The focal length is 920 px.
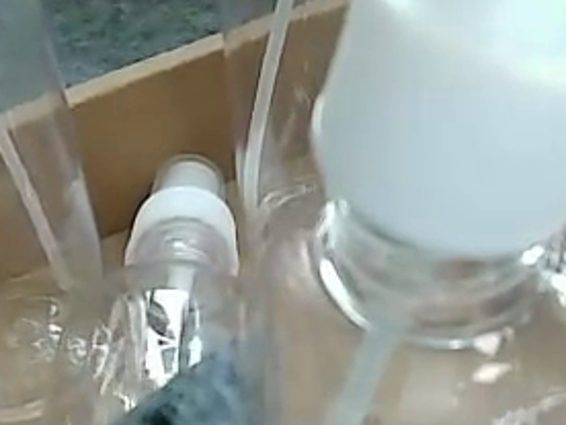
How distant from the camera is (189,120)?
21.6cm

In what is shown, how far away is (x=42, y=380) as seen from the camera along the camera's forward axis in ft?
0.61

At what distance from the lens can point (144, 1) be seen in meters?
0.29

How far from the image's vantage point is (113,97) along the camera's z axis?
20.2cm

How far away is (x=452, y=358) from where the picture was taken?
0.306 feet

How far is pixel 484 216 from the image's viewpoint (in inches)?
3.11

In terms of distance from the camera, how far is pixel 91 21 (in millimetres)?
285

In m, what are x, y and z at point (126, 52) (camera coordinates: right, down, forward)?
(-0.046, -0.047, 0.273)

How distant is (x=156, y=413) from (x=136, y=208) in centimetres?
11.7

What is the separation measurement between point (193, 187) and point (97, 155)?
0.02 m

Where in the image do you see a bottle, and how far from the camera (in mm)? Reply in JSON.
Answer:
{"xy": [441, 405], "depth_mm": 96}

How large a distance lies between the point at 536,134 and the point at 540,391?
0.03 meters

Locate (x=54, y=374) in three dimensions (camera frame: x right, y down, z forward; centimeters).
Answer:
(-4.5, 3.2, 18.4)

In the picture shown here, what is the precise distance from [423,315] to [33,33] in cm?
8.5

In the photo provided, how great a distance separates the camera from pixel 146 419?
109 millimetres
